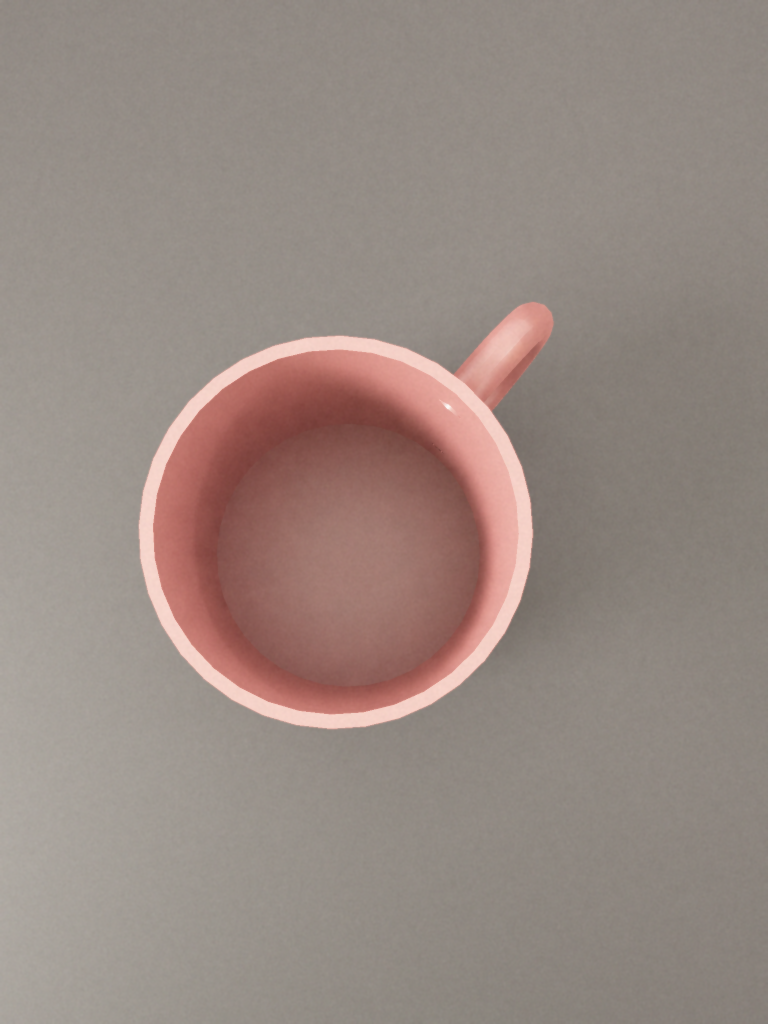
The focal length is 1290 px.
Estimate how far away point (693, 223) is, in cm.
40.2
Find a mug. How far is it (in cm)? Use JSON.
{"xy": [342, 524], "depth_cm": 39.0}
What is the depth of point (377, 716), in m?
0.277
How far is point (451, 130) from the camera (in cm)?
40.4
